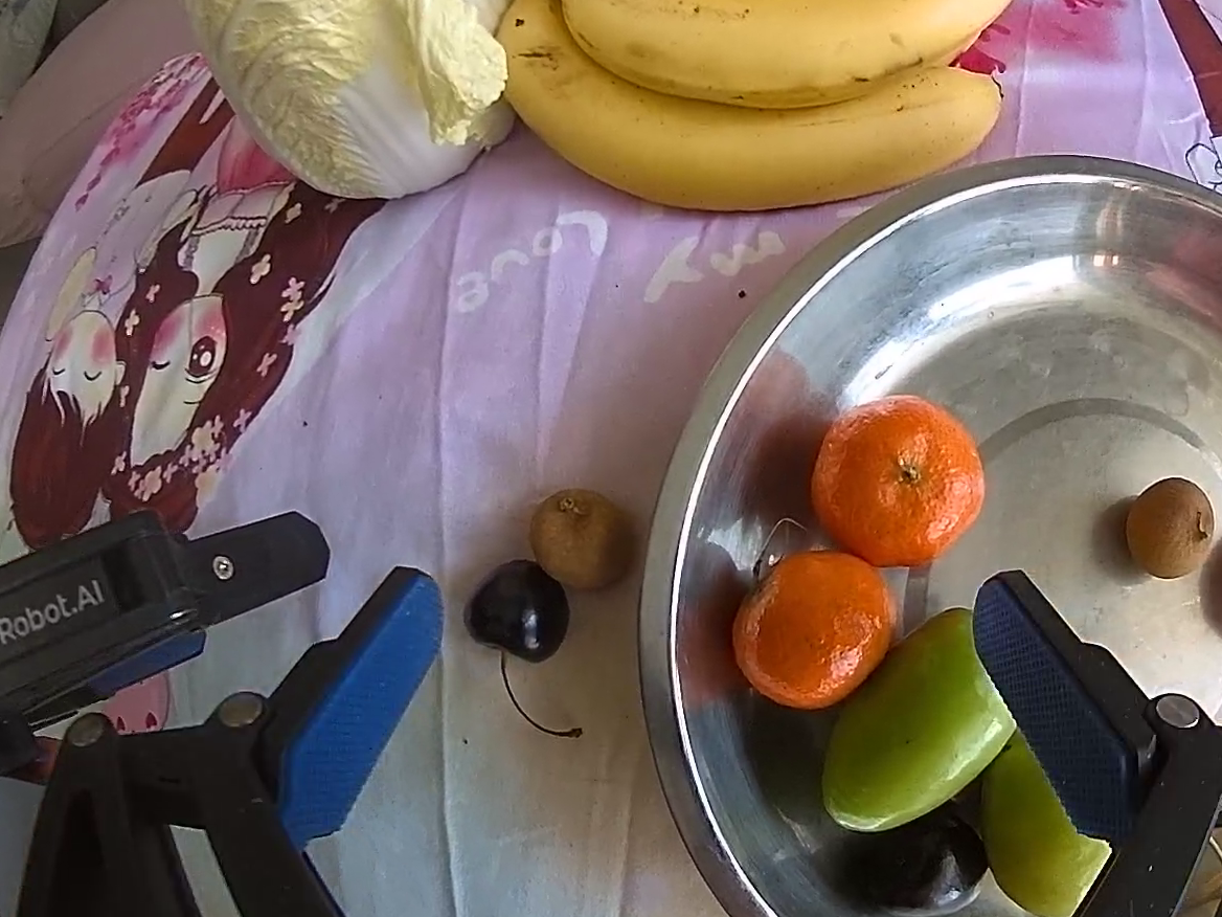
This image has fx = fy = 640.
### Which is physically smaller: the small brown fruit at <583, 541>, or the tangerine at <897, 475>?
small brown fruit

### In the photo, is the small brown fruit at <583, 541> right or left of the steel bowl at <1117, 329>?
left

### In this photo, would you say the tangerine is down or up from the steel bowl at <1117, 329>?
down

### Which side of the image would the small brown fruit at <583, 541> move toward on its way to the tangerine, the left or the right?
right

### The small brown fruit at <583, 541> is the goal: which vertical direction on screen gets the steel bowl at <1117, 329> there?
down

